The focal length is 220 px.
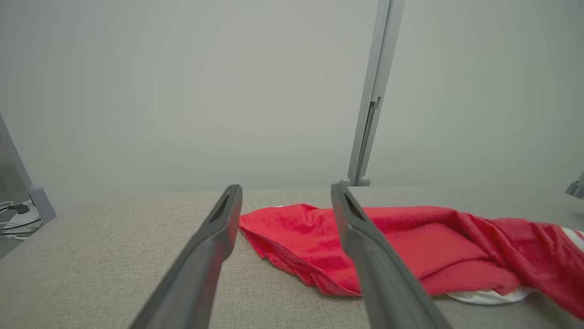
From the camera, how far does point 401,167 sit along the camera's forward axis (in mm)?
775

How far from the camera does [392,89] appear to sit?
648 millimetres

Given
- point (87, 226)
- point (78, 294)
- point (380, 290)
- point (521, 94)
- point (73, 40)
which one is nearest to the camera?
point (380, 290)

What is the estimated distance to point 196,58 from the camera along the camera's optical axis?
54.2 cm

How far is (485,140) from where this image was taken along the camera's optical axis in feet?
2.50

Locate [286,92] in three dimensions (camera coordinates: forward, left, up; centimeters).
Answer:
(60.8, 1.6, 22.8)

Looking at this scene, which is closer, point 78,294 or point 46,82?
point 78,294

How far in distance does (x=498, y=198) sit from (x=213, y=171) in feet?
2.31

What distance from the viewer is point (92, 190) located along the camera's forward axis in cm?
65.5

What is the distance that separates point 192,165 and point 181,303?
67.0 cm

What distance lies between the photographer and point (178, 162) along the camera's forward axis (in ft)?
2.15

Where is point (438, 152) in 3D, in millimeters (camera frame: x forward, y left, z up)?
(763, -507, 83)

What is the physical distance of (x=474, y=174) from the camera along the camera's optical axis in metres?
0.82

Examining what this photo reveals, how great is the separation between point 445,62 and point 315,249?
27.36 inches

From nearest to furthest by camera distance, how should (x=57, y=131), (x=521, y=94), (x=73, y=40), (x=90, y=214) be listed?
(x=90, y=214), (x=73, y=40), (x=57, y=131), (x=521, y=94)

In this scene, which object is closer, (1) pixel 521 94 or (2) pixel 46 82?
(2) pixel 46 82

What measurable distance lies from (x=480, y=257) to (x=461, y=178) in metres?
0.75

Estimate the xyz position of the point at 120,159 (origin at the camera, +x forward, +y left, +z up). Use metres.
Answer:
(0.626, 0.490, 0.049)

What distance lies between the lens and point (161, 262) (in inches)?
9.94

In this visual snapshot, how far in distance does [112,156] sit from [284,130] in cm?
49.6

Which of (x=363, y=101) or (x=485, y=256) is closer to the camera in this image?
(x=485, y=256)

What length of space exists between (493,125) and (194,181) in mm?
1011

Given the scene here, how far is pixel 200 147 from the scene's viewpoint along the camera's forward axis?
2.114ft
